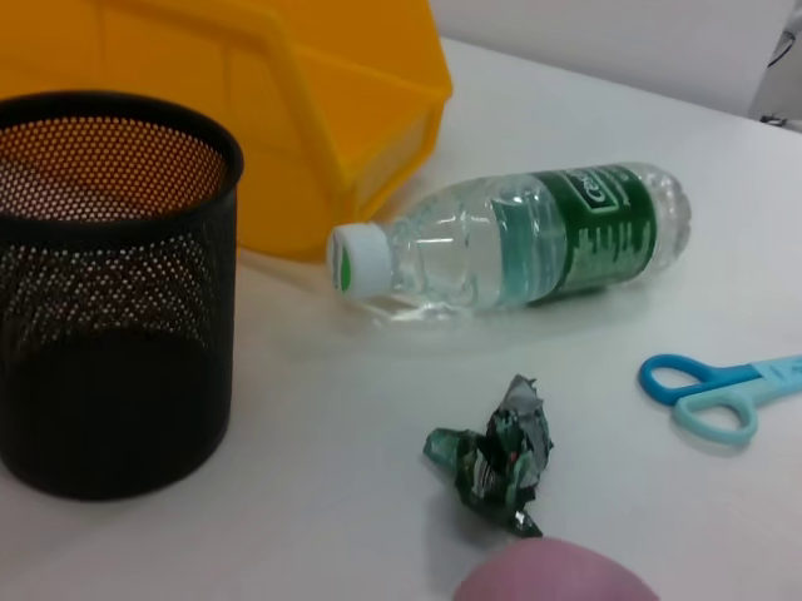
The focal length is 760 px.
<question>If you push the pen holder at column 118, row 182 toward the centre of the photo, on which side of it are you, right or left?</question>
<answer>Left.</answer>
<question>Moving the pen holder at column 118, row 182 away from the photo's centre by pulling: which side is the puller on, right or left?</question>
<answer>Left.</answer>
